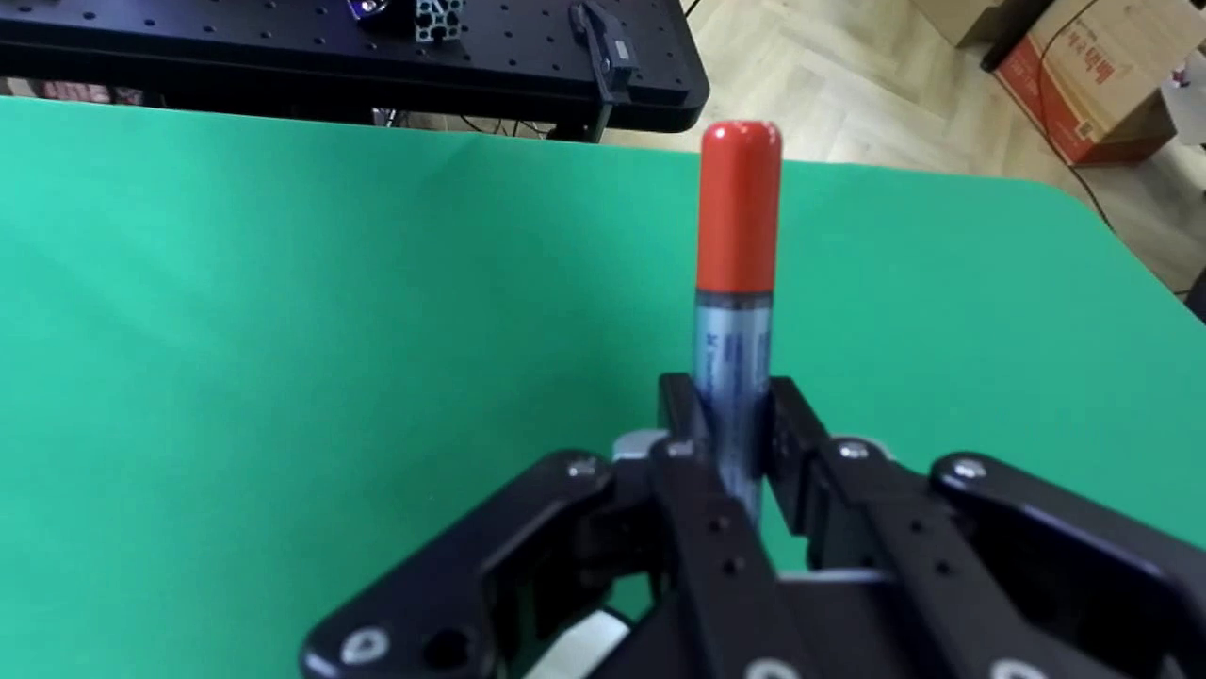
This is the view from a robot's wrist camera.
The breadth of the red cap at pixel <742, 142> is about 17 millimetres.
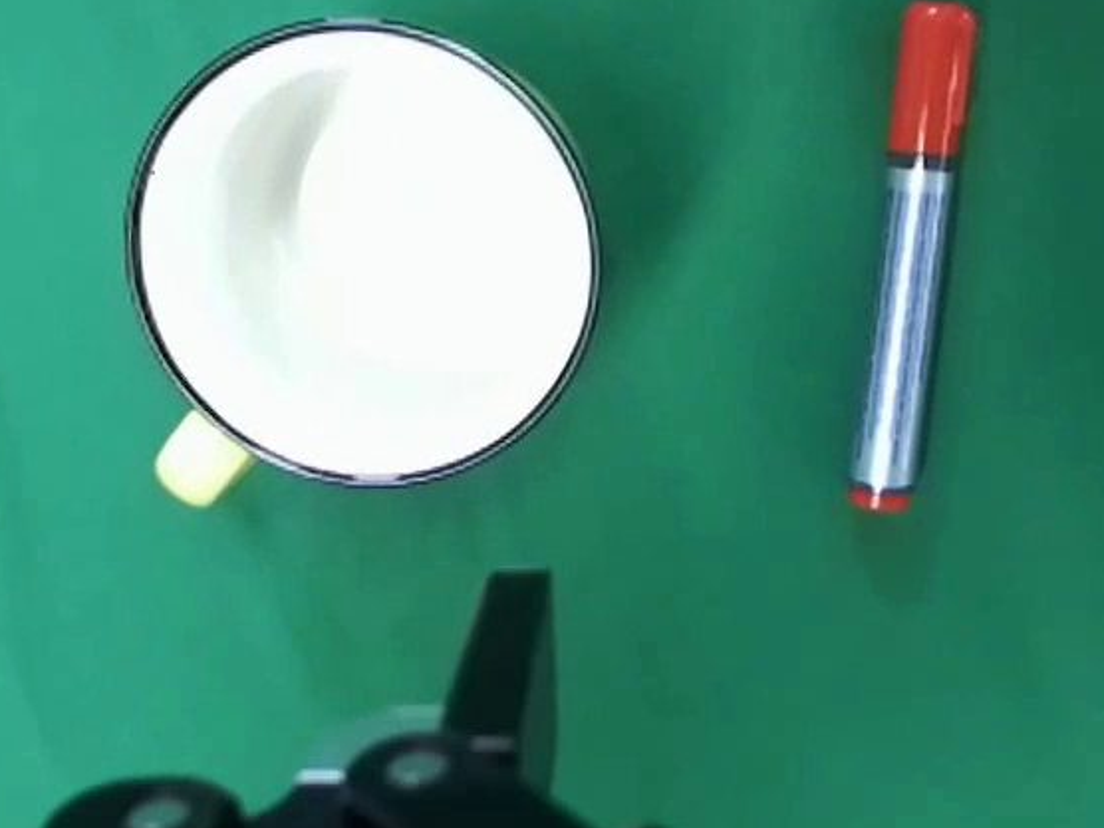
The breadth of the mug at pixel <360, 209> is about 94 millimetres.
